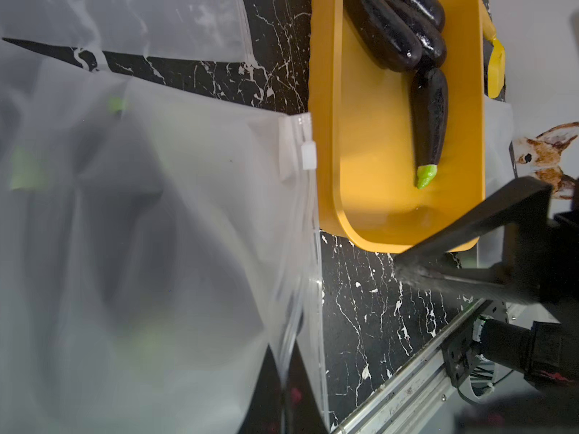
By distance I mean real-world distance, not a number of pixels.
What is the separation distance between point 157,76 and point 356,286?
0.291 metres

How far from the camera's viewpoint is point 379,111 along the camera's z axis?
31.7 centimetres

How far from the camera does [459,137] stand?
32.7 centimetres

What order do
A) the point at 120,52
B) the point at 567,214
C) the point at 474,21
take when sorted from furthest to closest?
the point at 474,21
the point at 120,52
the point at 567,214

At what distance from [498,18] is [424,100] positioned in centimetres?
39.4

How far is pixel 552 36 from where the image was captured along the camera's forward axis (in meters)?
0.464

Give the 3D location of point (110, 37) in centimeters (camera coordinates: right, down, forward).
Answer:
(-13.9, -13.1, 18.1)

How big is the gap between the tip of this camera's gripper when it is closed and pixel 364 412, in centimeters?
29.2

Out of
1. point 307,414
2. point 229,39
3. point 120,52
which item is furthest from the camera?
point 229,39

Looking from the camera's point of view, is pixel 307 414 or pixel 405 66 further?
pixel 405 66

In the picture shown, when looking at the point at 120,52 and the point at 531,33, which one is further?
the point at 531,33

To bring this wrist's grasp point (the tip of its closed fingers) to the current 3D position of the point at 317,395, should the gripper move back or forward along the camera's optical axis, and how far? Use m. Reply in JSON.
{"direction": "forward", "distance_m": 0.163}

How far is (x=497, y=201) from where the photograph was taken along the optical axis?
12.4 centimetres

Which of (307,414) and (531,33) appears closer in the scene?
(307,414)

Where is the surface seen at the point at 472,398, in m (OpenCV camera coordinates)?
(0.306, 0.284, 0.422)

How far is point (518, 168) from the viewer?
0.561 meters

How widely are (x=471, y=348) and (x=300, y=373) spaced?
0.462m

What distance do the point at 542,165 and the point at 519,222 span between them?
60.1cm

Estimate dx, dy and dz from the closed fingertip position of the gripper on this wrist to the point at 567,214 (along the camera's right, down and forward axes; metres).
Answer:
(0.133, -0.049, 0.021)

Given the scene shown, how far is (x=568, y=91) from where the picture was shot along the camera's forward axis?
47.0 cm

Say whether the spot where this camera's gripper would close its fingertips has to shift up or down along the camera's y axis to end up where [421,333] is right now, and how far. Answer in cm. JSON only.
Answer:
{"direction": "down", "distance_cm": 11.1}

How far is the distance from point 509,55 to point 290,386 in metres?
0.737

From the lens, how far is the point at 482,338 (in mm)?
402

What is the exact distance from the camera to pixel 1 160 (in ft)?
0.491

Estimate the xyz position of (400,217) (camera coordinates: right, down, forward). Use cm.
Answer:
(15.1, 0.0, 33.5)

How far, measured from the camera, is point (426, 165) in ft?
1.103

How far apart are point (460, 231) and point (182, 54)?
0.794 feet
